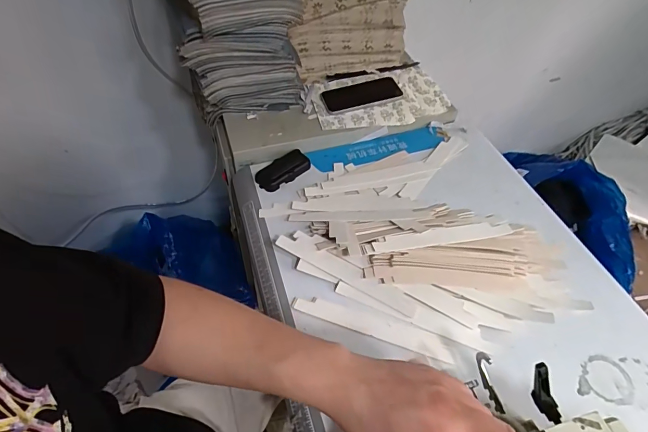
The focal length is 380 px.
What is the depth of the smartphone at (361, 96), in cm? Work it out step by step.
Opposite edges: (323, 103), (398, 85)
Real size across the view ~ 16.6 cm
Apparent size = sqrt((398 - 323)**2 + (103 - 85)**2) = 77 px
Distance = focal length * real size / apparent size = 380 * 16.6 / 77 = 81.9 cm
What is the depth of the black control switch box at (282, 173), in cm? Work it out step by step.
Opposite edges: (259, 187), (305, 155)
Real size across the view ~ 10.9 cm
Apparent size = sqrt((305 - 259)**2 + (187 - 155)**2) = 56 px
Distance = focal length * real size / apparent size = 380 * 10.9 / 56 = 74.0 cm
